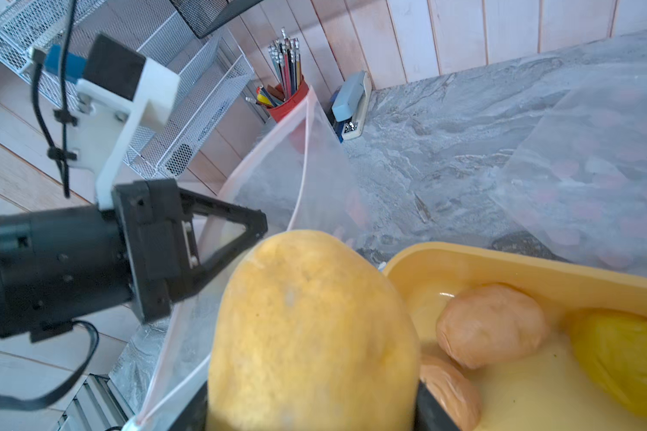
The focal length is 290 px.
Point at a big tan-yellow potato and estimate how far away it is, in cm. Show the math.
Position in the image: (311, 333)
Edges: (211, 360), (419, 365)
Size in pixels = √((419 - 211)² + (365 - 360)²) = 208 px
Physical size ≈ 5.7 cm
Distance from the camera = focal length · physical size / size in pixels = 290 · 5.7 / 208 = 7.9 cm
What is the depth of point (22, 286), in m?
0.131
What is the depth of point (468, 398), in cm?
22.8
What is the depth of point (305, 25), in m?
0.607
